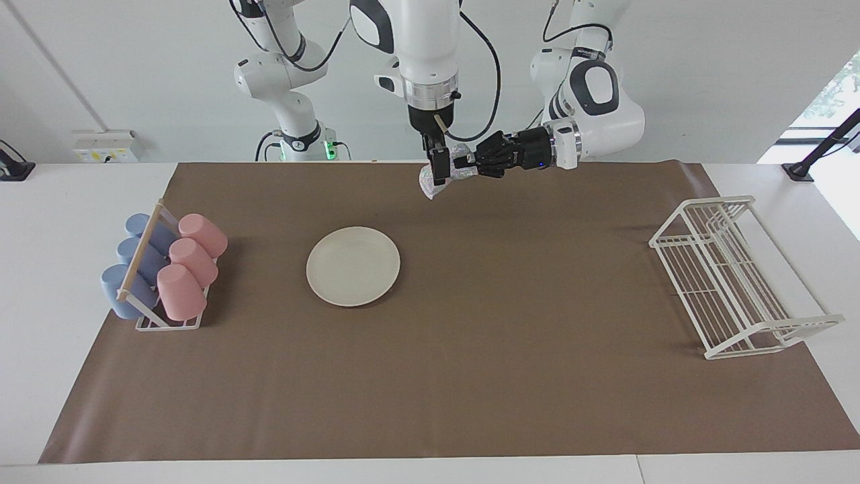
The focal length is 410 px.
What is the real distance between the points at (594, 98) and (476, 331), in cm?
53.4
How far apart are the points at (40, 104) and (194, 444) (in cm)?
179.3
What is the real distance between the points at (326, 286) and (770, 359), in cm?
101.4
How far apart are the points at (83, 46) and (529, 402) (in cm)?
196.4
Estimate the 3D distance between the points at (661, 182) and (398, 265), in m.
0.825
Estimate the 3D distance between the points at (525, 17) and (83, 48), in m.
1.656
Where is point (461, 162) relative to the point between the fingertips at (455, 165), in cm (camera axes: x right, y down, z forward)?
1.0, -0.2, -1.7
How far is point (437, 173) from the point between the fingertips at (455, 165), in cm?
11.0
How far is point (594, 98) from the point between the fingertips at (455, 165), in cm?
27.2
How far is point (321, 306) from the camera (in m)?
0.965
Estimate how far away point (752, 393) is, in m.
0.868
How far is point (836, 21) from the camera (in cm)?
159.1
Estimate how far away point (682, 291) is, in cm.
98.0
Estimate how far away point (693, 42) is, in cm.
162.9
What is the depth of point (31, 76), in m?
1.636
